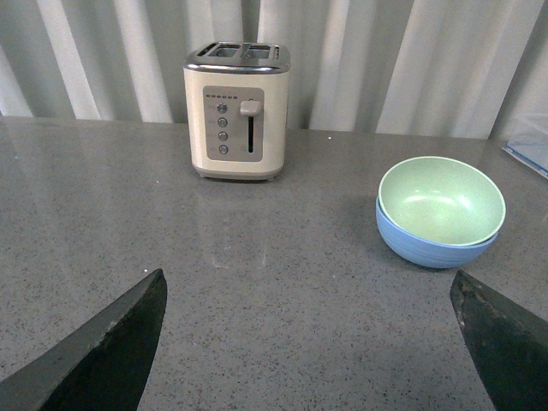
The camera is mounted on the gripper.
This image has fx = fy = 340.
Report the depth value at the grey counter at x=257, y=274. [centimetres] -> Maybe 37.7 cm.
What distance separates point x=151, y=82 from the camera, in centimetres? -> It's about 73.0 cm away.
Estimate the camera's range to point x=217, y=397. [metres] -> The depth is 0.259 m.
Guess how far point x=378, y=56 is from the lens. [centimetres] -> 70.5 cm or so.
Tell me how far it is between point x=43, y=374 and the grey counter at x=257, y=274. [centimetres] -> They're about 31.9 cm apart.
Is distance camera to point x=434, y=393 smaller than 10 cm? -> No.
